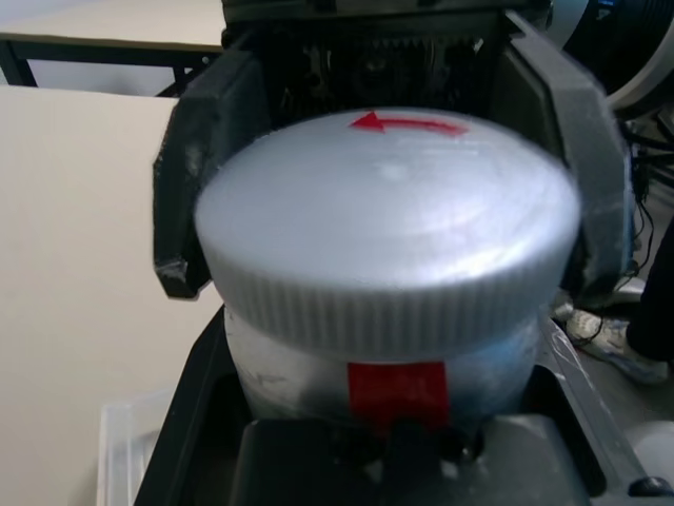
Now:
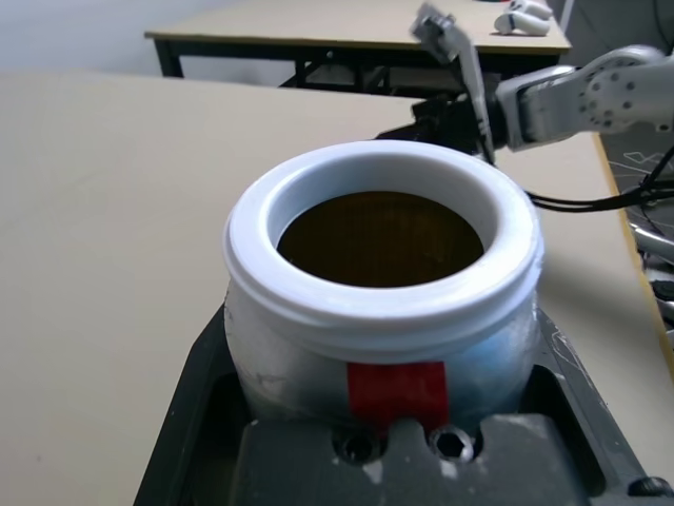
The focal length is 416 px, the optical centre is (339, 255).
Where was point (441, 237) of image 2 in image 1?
moved
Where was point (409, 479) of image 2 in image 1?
on the gripper
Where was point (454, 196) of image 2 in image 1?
moved
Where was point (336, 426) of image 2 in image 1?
on the gripper
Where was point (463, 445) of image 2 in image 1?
on the gripper
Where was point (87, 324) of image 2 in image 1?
out of view
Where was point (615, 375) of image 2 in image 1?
hidden
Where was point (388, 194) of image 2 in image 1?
moved
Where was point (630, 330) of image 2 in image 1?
hidden
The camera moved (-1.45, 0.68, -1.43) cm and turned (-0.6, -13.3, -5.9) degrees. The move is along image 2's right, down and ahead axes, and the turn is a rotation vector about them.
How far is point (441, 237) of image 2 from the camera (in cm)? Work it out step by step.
Same point in image 1: it moved, so can't triangulate
Depth by eye ≈ 9.2 cm
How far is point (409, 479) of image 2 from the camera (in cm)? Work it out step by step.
Same point in image 1: it moves with the camera, so can't triangulate
Depth by eye ≈ 5.4 cm
